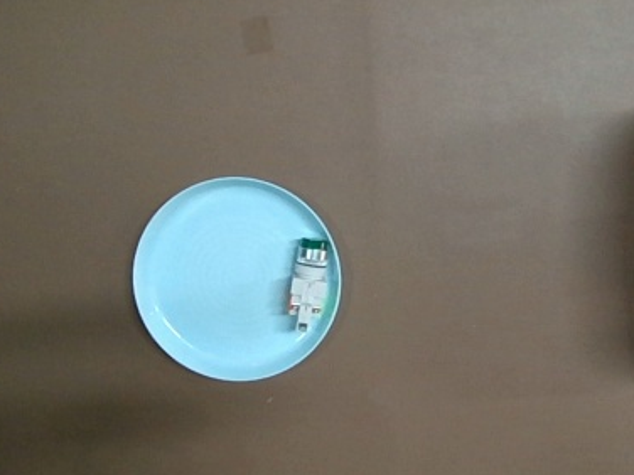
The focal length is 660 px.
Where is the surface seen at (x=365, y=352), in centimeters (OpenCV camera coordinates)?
(4.5, 10.8, 60.4)

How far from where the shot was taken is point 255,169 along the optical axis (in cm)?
58.6

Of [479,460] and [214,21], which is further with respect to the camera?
[479,460]

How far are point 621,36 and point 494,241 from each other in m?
0.21

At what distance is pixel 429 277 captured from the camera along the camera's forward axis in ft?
1.96

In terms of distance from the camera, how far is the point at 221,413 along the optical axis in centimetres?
61.1

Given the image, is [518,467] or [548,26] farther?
[518,467]

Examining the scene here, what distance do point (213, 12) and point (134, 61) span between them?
80 mm

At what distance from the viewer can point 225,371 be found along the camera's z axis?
0.59 m

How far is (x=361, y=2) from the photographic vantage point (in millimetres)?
570

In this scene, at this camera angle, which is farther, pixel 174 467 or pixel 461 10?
pixel 174 467

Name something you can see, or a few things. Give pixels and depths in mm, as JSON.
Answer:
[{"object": "light blue plate", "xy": [209, 287], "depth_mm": 595}]

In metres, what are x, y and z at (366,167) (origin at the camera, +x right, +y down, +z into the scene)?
(0.044, -0.061, 0.586)

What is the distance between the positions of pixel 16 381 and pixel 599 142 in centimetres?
57.8

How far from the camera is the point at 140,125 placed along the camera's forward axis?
1.907 ft

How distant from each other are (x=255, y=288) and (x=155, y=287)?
90 millimetres

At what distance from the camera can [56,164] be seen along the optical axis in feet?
1.92

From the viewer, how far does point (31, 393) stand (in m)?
0.61
